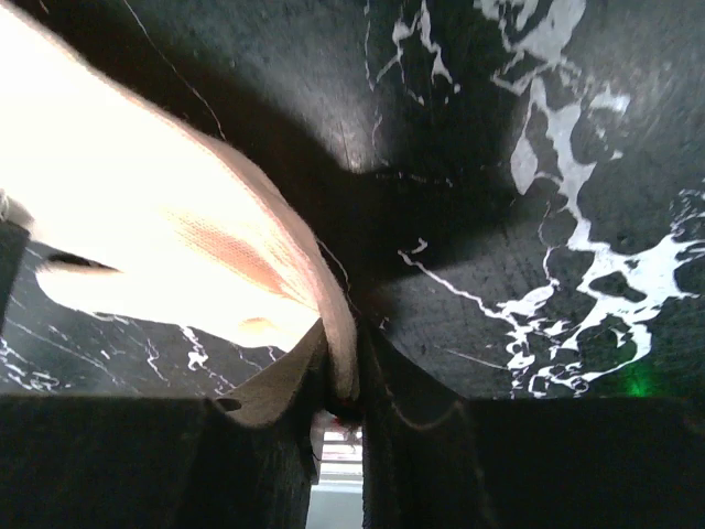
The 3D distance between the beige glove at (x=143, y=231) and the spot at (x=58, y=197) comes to 3.0 centimeters.
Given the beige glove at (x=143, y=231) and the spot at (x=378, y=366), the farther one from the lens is the beige glove at (x=143, y=231).
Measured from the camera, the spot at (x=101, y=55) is 11.2 centimeters away.
